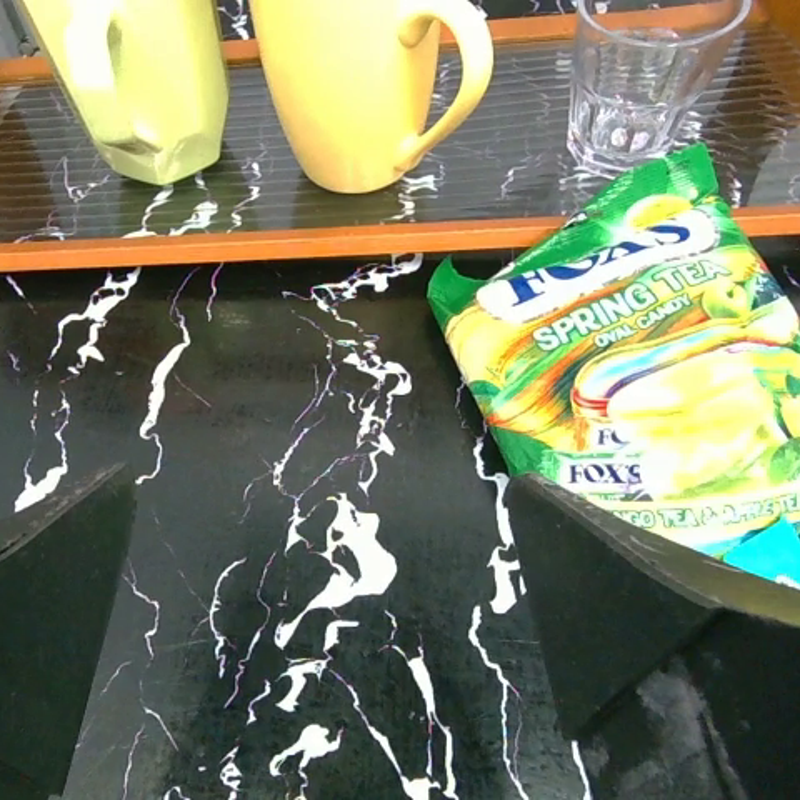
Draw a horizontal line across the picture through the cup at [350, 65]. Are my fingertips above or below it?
Below
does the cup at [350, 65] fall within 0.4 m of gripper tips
Yes
